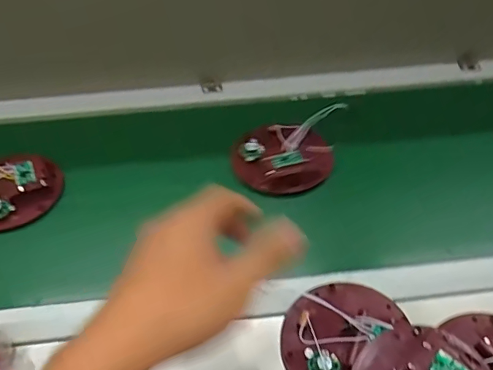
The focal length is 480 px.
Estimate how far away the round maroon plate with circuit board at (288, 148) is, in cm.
59.0
